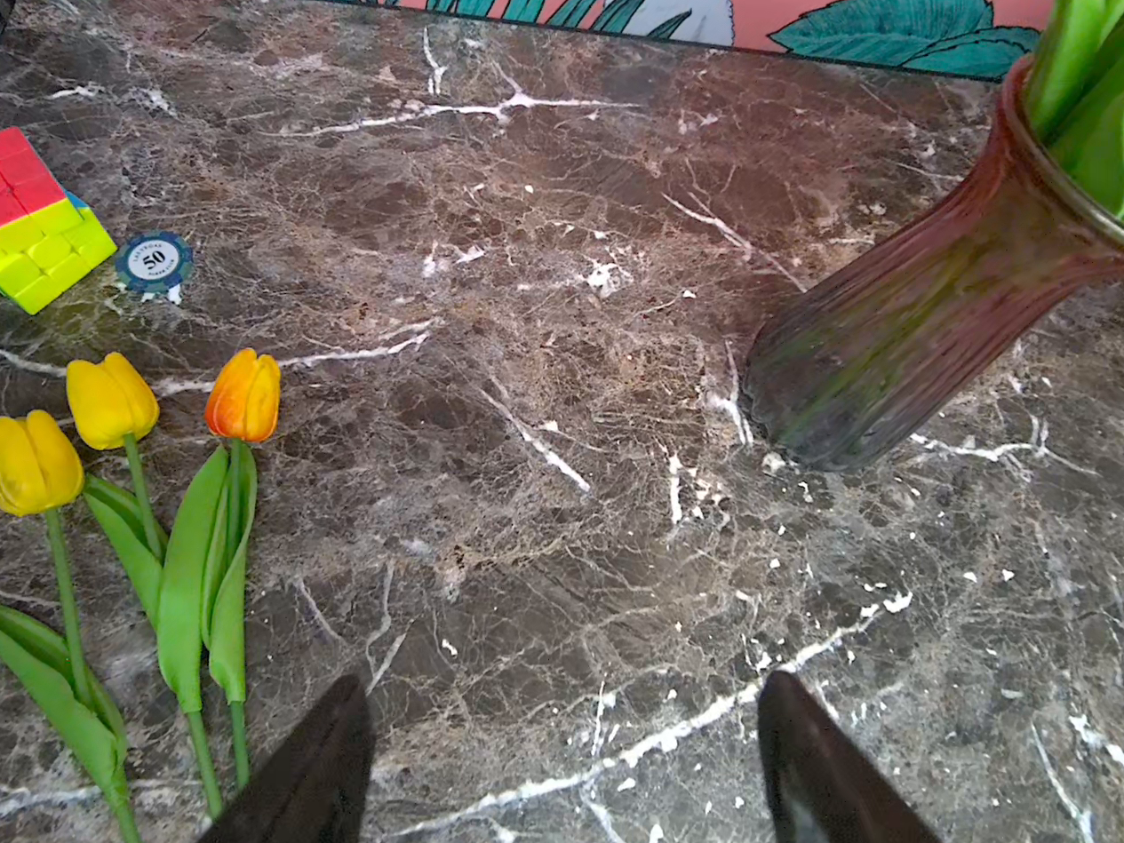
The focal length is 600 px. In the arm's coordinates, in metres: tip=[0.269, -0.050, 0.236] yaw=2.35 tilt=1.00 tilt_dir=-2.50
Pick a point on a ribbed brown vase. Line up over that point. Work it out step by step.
Ribbed brown vase: at (868, 353)
Where the gripper would land: (460, 719)
Gap right in the image ≈ 0.183 m
Gap up in the image ≈ 0.150 m
Image right, in the arm's axes = (cos(yaw), sin(yaw)) = (cos(2.35), sin(2.35)) = (-0.703, 0.711)
Image up, in the arm's axes = (-sin(yaw), cos(yaw)) = (-0.711, -0.703)
Move = gap right · image right + gap up · image up = 0.183 · (-0.703, 0.711) + 0.150 · (-0.711, -0.703) = (-0.235, 0.025) m
New position = tip + move = (0.269, -0.050) + (-0.235, 0.025) = (0.034, -0.025) m
Length of the move = √((-0.235)² + 0.025²) = 0.236 m
Lined up before the move (within 0.02 m)? 0.236 ≥ 0.02, so no
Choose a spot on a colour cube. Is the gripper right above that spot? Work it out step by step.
Colour cube: at (15, 231)
Where the gripper would land: (460, 719)
Gap right in the image ≈ -0.237 m
Gap up in the image ≈ 0.195 m
Image right, in the arm's axes = (cos(yaw), sin(yaw)) = (cos(2.35), sin(2.35)) = (-0.703, 0.711)
Image up, in the arm's axes = (-sin(yaw), cos(yaw)) = (-0.711, -0.703)
Move = gap right · image right + gap up · image up = -0.237 · (-0.703, 0.711) + 0.195 · (-0.711, -0.703) = (0.028, -0.306) m
New position = tip + move = (0.269, -0.050) + (0.028, -0.306) = (0.297, -0.356) m
Length of the move = √(0.028² + (-0.306)²) = 0.307 m
Lined up (within 0.02 m)? 0.307 ≥ 0.02, so no
